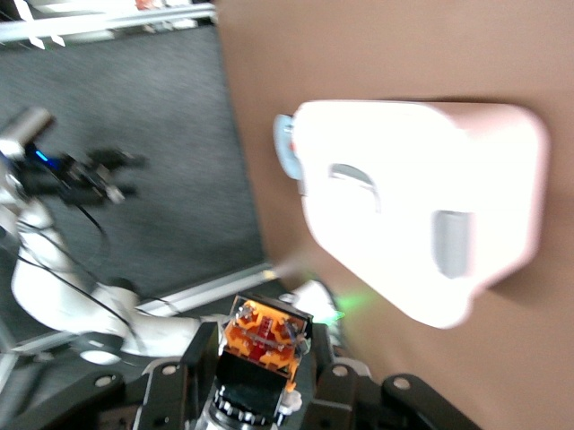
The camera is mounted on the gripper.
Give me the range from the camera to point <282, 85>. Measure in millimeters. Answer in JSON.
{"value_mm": 936}
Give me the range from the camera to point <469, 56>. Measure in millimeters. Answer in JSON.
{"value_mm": 400}
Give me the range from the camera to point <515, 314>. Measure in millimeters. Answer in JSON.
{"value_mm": 447}
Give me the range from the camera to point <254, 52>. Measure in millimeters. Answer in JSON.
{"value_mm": 1062}
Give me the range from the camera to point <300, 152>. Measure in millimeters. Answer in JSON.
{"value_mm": 550}
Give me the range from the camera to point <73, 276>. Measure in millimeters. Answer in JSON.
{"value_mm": 696}
